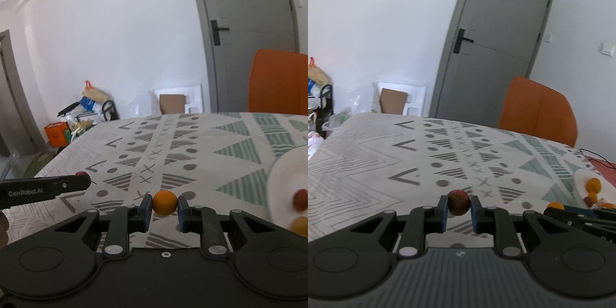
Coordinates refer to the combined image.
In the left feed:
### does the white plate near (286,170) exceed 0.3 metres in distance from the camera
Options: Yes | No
No

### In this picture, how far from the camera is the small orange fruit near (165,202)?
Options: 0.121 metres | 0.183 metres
0.121 metres

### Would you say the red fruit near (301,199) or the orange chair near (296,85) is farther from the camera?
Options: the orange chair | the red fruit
the orange chair

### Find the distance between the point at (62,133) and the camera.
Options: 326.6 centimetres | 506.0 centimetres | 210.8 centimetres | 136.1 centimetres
210.8 centimetres

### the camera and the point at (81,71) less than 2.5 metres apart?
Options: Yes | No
Yes

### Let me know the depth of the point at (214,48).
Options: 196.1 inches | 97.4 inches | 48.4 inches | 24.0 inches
48.4 inches

